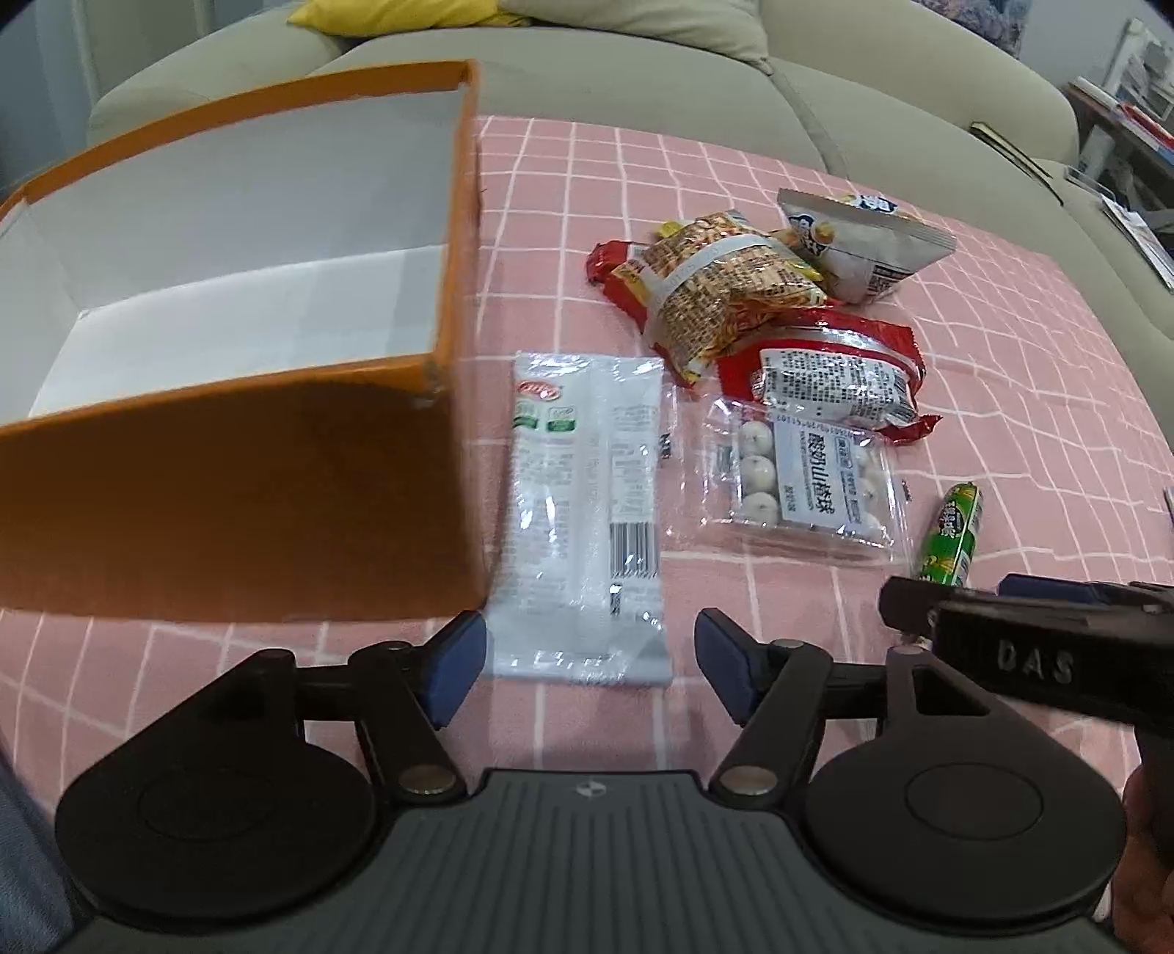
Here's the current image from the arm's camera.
- Pick false or true: the red packet at [829, 374] is to the right of the long white packet at [579, 505].
A) true
B) false
- A
- Imagine looking back at the camera from the far side of the scene. Would the long white packet at [579, 505] be on your right or left compared to the red packet at [829, 374]?
A) right
B) left
- A
